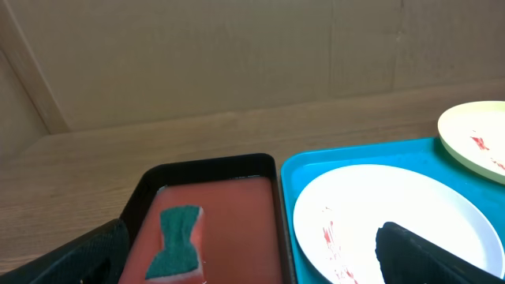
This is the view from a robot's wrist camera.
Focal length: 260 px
Measured left/right from the fingertips, the plate seen at x=361, y=196 sits 13.5 centimeters right.
Along the gripper's pointing direction, the sponge seen at x=176, y=267 lies ahead of the fingertips by 9.2 centimeters.
In the end effector's frame, the sponge seen at x=176, y=267's up/down displacement from the approach line is 13.9 centimeters down.
Measured sideways from the fingers, the position of the sponge seen at x=176, y=267 is 7.2 centimeters left.
